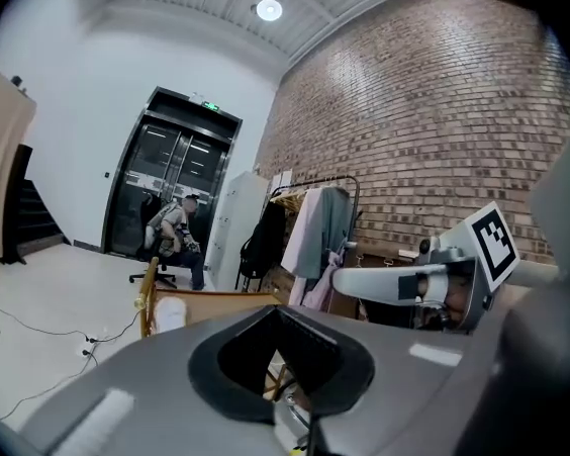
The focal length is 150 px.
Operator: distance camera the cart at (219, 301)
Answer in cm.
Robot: 63.5cm
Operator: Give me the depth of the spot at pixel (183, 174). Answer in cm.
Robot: 256.4cm
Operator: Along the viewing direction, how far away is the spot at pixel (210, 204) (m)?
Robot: 2.950m
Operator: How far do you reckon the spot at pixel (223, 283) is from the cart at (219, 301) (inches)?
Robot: 64.4in
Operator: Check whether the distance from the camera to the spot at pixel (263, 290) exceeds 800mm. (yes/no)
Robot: Yes
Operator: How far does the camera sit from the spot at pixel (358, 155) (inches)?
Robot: 48.1in
